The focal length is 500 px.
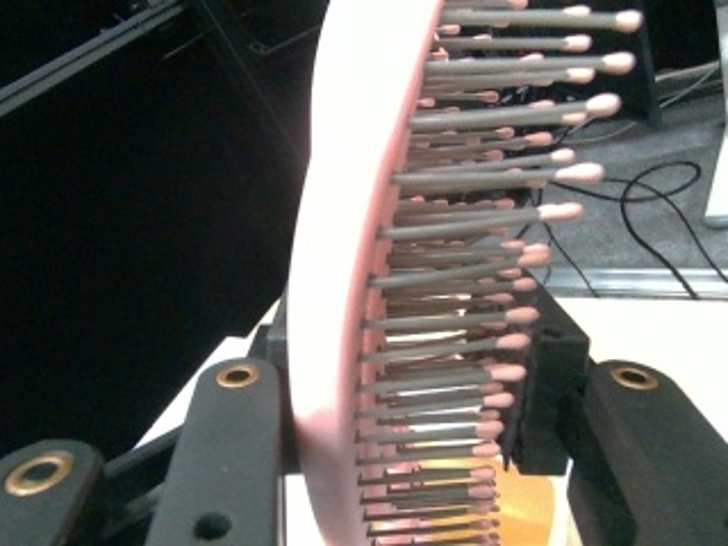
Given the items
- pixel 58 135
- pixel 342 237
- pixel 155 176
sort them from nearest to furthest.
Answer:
1. pixel 342 237
2. pixel 58 135
3. pixel 155 176

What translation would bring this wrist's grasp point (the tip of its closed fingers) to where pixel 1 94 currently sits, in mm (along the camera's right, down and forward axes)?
(-693, -345, 805)

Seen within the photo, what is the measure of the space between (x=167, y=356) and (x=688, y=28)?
1579 mm

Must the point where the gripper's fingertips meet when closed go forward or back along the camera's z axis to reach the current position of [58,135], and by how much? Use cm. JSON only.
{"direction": "forward", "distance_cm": 87.2}

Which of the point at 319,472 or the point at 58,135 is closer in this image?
the point at 319,472

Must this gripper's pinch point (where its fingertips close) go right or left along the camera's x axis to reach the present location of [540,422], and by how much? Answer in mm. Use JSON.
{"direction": "right", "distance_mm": 21}

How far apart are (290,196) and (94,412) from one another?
74.6 cm

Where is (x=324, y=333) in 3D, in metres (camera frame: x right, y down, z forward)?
(-0.005, 0.008, 0.067)

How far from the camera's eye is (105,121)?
1.052 metres

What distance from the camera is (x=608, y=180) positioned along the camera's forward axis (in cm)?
144.6

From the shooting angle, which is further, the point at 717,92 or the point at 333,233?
the point at 717,92

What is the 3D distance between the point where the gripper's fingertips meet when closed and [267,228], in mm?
1306

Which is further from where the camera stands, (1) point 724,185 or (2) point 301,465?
(1) point 724,185

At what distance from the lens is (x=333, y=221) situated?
0.063 meters

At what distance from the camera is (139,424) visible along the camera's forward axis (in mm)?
1144

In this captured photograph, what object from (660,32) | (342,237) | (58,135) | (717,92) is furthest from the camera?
(717,92)

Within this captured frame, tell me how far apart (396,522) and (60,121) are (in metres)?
1.147

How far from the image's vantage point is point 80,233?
1.030 meters

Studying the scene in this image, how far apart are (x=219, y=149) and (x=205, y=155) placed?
4.3 cm

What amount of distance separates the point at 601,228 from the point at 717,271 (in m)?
0.318

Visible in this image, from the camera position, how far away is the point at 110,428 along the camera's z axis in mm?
1095

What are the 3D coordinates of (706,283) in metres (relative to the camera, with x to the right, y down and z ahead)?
(0.712, 0.021, 1.031)

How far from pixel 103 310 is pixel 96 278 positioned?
7.2 centimetres

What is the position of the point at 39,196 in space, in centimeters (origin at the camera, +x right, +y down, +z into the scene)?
(-64.6, -15.2, 97.0)

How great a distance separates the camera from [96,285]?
1.059m

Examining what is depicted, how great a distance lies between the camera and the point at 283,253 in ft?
4.686

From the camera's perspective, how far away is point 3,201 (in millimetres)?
924
